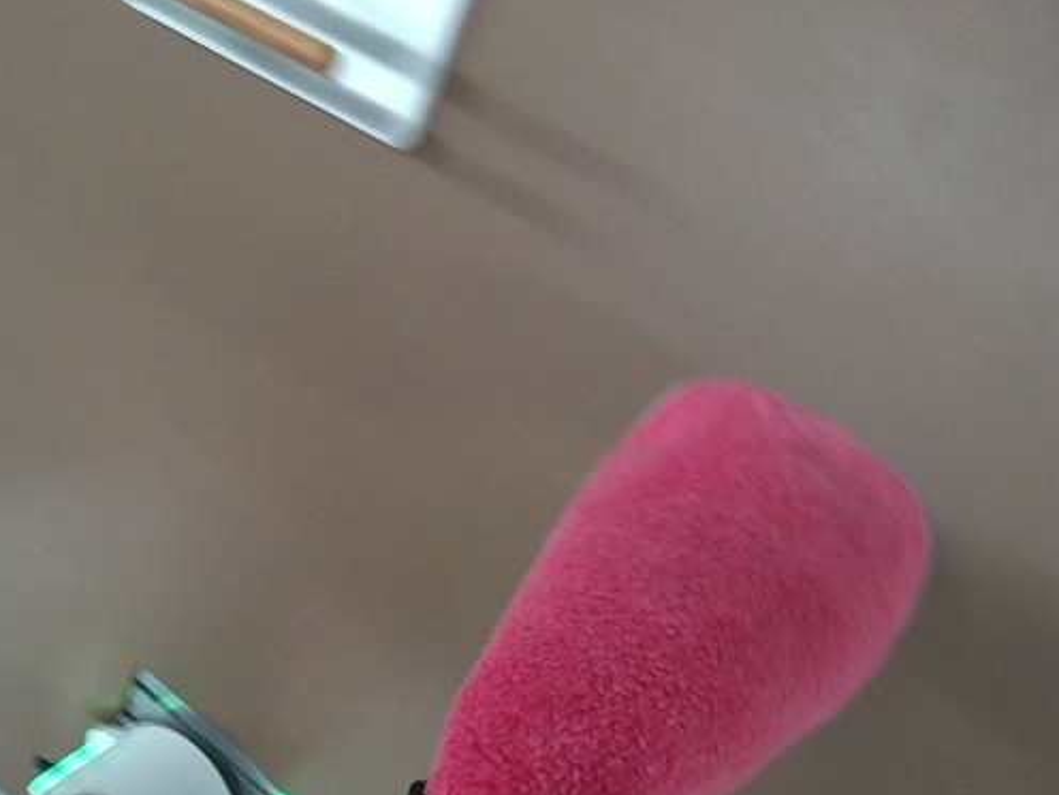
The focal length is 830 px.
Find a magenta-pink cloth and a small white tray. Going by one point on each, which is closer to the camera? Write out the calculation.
Magenta-pink cloth: pixel (724, 582), depth ≈ 19.3 cm
Small white tray: pixel (364, 56), depth ≈ 49.0 cm
Compare the depths: 19.3 < 49.0
Closer: magenta-pink cloth
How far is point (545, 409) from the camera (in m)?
0.503
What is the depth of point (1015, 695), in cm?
43.8
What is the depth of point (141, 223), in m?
0.590
